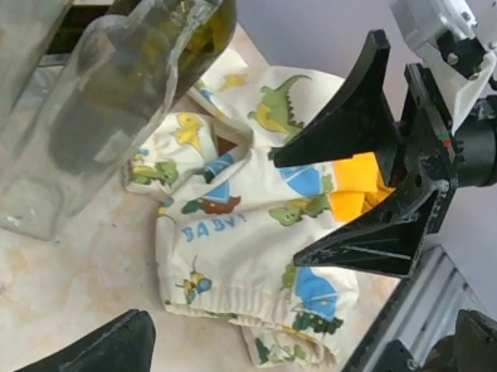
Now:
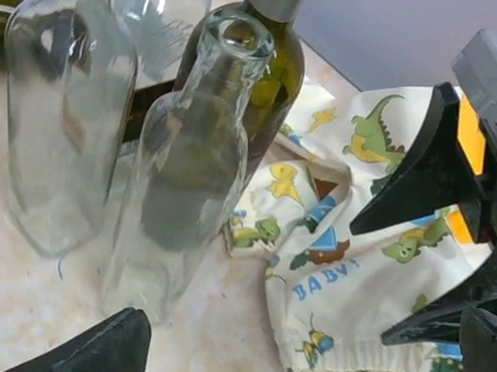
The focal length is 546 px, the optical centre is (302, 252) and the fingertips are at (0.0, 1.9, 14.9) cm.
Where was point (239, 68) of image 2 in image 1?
[186, 9]
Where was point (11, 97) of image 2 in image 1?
out of view
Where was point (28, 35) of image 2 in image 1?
out of view
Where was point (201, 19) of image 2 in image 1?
out of view
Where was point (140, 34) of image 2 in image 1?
out of view
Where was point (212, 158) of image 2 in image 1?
[142, 85]
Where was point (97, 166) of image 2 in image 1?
[10, 72]
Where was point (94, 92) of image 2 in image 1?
out of view
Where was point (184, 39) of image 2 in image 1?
out of view
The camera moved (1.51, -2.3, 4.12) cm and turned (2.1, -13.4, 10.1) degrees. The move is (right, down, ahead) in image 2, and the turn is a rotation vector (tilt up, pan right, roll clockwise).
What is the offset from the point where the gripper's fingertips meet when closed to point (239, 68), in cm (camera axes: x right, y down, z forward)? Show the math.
In image 1: (186, 9)
Lens distortion: small
Without the rotation = (186, 9) rotated by (-2.1, 13.4, -10.1) degrees = (278, 51)
Shift in x = 278 - 239 = 39 px
Pixels from centre = 278 - 302 = -24 px
Depth = (focal length * move right - pixels from centre * move ahead) / shift = (546 * 1.51 - (-24) * 4.12) / 39 = (824.46 - (-98.88)) / 39 = 923.34 / 39 = 23.7 cm
Right of the camera = (x - centre x) * depth / focal length = (239 - 302) * 23.7 / 546 = -2.7 cm
Down from the camera = (y - centre y) * depth / focal length = (68 - 252) * 23.7 / 546 = -8.0 cm
From the fingertips = (right, down, depth) - fingertips = (-2.7, -8.0, 23.7) - (0.0, 1.9, 14.9) = (-2.7, -9.9, 8.8) cm
Would the fingertips close on that exact spot? no
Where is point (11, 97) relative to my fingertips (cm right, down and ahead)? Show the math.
In image 1: out of view, so can't triangulate
Depth ≈ 30.0 cm
Right of the camera = (x - centre x) * depth / focal length = (11 - 302) * 30.0 / 546 = -16.0 cm
Down from the camera = (y - centre y) * depth / focal length = (97 - 252) * 30.0 / 546 = -8.5 cm
From the fingertips = (right, down, depth) - fingertips = (-16.0, -8.5, 30.0) - (0.0, 1.9, 14.9) = (-16.0, -10.4, 15.1) cm
Would the fingertips close on that exact spot? no
